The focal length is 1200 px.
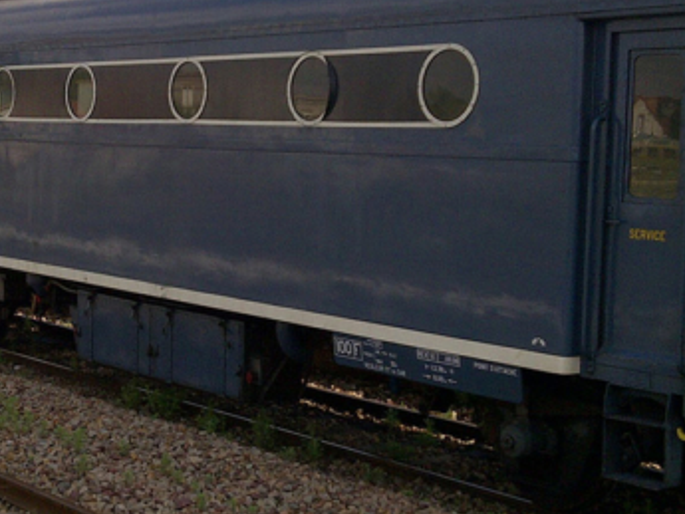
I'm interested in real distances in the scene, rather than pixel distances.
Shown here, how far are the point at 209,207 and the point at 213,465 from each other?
72.5 inches

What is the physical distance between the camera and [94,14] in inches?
374

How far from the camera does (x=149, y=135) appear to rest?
29.6 ft

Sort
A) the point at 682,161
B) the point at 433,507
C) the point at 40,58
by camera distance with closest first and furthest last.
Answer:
the point at 682,161 → the point at 433,507 → the point at 40,58

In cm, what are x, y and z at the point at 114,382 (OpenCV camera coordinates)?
(-202, 111, 1054)

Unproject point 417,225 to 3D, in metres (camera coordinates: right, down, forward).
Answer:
(0.45, -0.19, 7.24)

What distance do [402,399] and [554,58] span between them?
14.0 ft

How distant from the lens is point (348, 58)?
7.54m

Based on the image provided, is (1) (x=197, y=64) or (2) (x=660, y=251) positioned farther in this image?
(1) (x=197, y=64)

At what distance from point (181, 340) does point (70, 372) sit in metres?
1.91

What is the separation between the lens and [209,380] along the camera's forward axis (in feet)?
30.1

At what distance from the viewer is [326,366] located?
9.88 metres

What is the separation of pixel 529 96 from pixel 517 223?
27.7 inches

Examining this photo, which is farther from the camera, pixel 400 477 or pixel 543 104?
pixel 400 477

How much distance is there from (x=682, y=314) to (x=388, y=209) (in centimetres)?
193

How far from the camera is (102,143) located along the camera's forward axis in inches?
373

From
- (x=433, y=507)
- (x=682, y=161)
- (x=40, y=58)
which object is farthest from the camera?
(x=40, y=58)

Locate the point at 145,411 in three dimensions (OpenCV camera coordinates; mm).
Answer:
(-1607, 1267, 9758)

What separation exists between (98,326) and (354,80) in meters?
3.86

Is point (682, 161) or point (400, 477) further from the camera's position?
point (400, 477)

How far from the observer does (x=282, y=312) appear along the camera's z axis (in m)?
8.16

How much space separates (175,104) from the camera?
8.76 m

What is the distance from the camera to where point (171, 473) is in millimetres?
7715
